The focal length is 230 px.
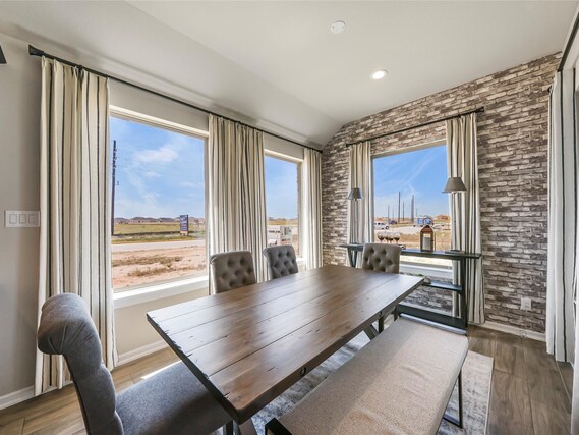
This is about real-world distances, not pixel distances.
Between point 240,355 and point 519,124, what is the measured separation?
3575 millimetres

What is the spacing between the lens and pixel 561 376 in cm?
193

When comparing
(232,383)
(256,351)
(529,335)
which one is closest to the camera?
(232,383)

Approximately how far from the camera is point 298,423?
91cm

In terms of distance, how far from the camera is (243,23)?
6.51 feet

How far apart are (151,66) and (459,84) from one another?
11.8ft

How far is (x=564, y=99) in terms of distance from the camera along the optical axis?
81.4 inches

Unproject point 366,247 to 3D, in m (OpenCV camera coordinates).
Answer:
(0.92, 0.35, 2.77)

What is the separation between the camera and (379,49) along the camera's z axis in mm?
2344

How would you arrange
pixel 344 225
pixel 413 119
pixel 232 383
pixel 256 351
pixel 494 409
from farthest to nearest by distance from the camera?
pixel 344 225 > pixel 413 119 > pixel 494 409 > pixel 256 351 > pixel 232 383

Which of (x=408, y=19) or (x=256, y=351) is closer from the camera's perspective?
(x=256, y=351)

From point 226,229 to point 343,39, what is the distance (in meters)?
2.37

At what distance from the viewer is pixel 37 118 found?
1.79m

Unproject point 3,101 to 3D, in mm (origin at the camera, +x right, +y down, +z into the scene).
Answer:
(-2115, -857, 1663)

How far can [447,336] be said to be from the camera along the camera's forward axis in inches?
61.0

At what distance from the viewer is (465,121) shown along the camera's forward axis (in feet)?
9.41

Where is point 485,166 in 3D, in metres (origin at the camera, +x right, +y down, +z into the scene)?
(2.35, -0.61, 2.80)

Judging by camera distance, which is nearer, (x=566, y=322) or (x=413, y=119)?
(x=566, y=322)

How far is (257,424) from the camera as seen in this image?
1519 mm

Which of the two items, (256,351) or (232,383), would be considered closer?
(232,383)

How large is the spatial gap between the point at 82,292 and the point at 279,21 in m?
2.83

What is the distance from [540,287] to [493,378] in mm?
1271

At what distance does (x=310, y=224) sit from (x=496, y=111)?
9.50 feet
